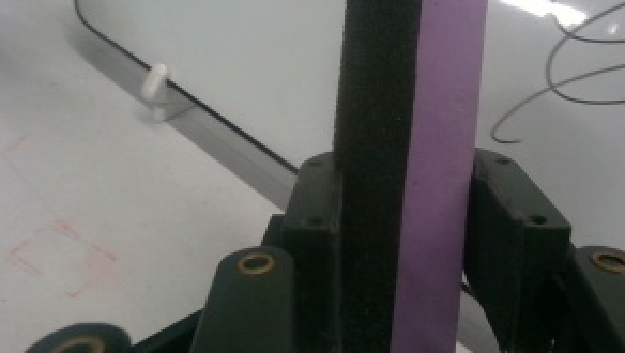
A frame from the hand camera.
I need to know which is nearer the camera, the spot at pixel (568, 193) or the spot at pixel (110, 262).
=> The spot at pixel (568, 193).
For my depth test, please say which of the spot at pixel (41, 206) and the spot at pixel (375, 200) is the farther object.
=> The spot at pixel (41, 206).
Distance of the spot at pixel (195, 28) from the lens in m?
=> 0.27 meters.
